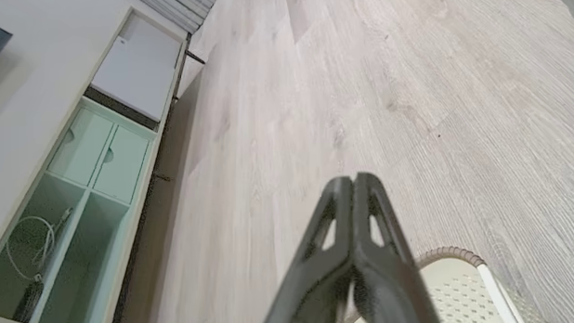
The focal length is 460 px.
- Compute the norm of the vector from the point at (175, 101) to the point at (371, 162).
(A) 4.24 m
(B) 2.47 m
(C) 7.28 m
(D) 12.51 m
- B
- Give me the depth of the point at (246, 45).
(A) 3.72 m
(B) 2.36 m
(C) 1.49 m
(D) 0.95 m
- B
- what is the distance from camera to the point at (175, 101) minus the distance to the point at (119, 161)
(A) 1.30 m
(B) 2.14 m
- A
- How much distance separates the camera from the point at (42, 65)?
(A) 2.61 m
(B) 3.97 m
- A
